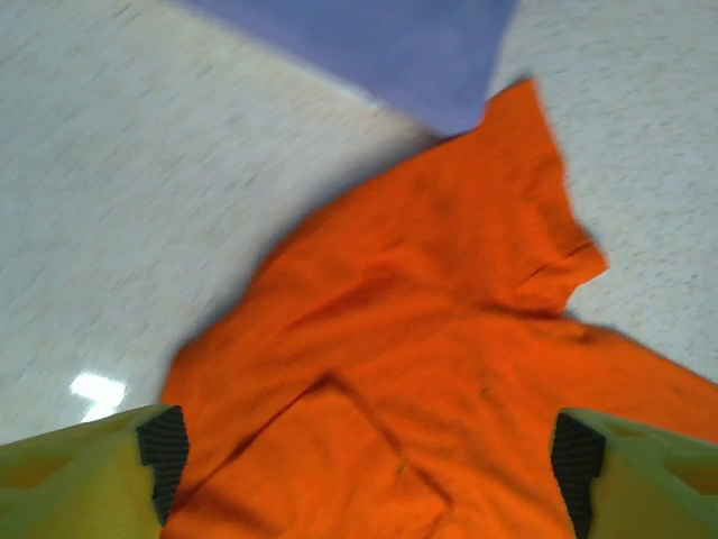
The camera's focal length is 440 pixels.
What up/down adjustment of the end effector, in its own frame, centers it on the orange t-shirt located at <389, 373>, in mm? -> Shift 137 millimeters down.
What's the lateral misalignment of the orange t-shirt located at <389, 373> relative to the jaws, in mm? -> It comes to 18 millimeters to the right.
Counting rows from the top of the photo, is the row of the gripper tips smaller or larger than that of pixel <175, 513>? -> The row number is smaller for the gripper tips.
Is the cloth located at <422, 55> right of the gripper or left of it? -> Right, judging by the image.
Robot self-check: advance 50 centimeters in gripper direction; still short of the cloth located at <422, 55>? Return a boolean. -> false
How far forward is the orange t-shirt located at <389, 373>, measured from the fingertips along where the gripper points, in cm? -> 18.0 centimeters more.
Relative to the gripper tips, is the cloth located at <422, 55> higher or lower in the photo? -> In the photo, the cloth located at <422, 55> appears higher than the gripper tips.
